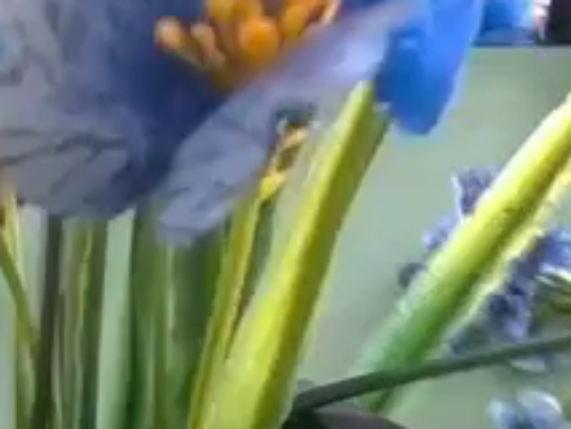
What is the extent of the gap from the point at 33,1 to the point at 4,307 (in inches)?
16.84

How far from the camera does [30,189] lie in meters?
0.082

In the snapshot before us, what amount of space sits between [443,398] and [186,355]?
0.342m

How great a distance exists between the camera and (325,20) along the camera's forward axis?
0.089m

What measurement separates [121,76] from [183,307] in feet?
0.090

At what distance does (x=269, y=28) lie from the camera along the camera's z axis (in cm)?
8.8

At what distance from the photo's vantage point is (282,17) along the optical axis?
0.290 feet

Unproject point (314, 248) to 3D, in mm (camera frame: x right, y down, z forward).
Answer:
(3, 4, 100)

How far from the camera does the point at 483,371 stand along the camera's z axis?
0.440m

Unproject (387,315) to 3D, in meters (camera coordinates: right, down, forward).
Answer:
(0.049, 0.053, 0.477)

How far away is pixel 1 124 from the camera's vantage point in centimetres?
8.1

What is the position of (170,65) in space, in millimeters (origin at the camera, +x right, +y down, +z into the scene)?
(-11, -15, 86)

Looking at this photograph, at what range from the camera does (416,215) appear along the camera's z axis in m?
0.568

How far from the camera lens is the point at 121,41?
0.085 metres

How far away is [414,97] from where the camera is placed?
3.89 inches
